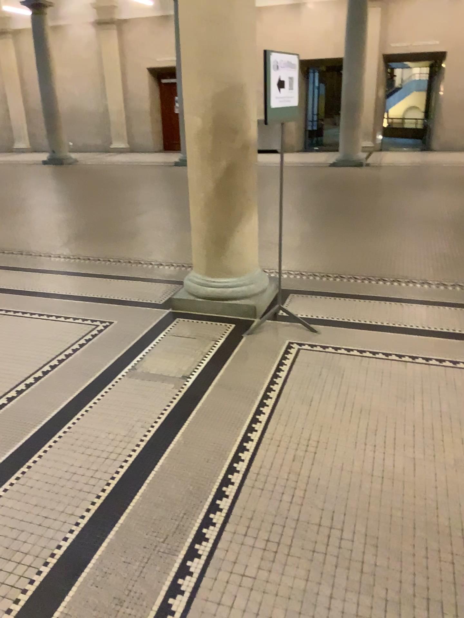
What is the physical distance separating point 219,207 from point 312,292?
1.13 meters

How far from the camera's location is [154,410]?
9.16ft

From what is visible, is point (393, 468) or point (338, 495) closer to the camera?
point (338, 495)

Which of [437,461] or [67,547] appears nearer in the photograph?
[67,547]

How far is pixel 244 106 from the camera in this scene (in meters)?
3.64

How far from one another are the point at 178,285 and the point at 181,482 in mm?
2517

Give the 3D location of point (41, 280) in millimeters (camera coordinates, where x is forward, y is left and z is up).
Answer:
(4832, 1793, 210)

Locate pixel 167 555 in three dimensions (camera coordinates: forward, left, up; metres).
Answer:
(1.89, 0.24, -0.93)

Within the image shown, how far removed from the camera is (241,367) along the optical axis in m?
3.21

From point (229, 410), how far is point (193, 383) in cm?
36

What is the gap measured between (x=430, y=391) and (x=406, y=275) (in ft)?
6.19

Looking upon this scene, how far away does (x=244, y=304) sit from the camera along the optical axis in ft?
13.1

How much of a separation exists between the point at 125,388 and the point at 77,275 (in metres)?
2.21

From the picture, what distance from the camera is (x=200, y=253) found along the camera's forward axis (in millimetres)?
3986

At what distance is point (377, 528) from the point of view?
198cm

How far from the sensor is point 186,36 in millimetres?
3375

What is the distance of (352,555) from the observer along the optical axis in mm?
1865

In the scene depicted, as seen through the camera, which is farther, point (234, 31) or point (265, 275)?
point (265, 275)

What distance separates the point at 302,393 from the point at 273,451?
1.79 ft

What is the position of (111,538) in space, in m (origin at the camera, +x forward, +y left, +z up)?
(1.97, 0.46, -0.91)

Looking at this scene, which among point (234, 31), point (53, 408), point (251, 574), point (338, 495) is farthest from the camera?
point (234, 31)

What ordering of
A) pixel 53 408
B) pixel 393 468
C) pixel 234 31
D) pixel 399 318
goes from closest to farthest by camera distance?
pixel 393 468 → pixel 53 408 → pixel 234 31 → pixel 399 318

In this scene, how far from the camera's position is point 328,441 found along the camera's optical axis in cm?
249
